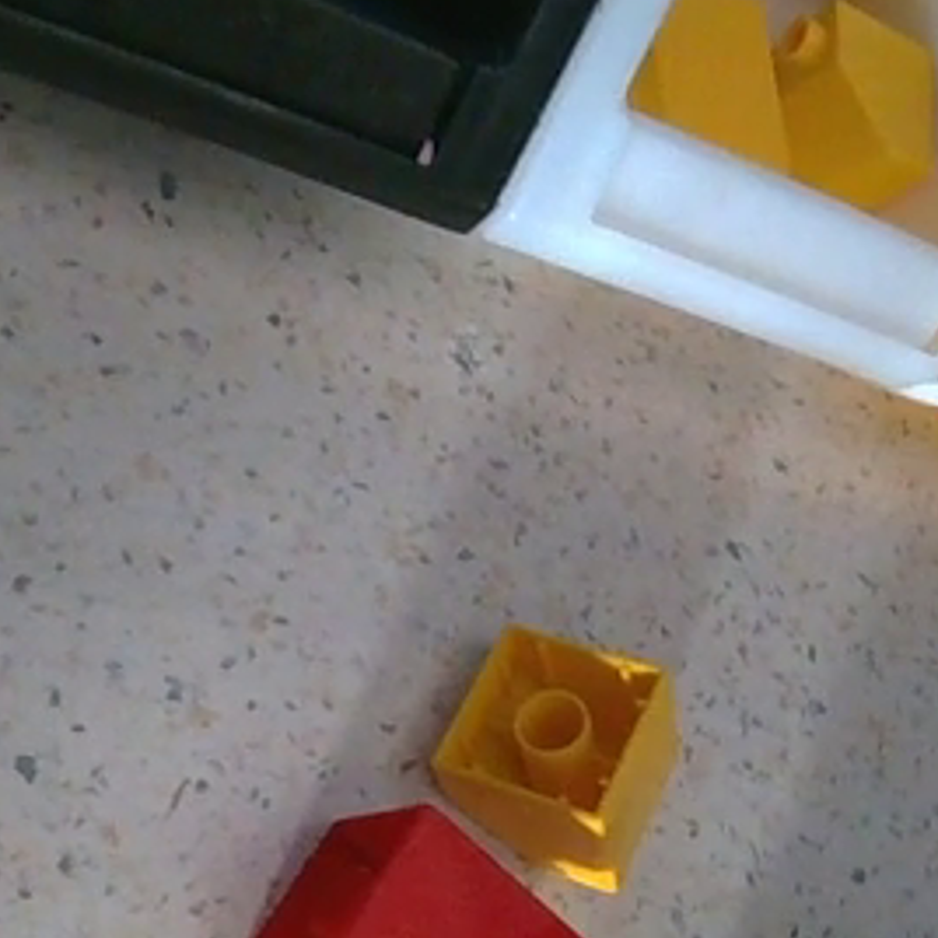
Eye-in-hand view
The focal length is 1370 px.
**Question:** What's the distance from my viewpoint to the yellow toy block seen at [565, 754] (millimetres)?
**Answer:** 231

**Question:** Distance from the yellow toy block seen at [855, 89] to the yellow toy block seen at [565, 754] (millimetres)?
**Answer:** 160

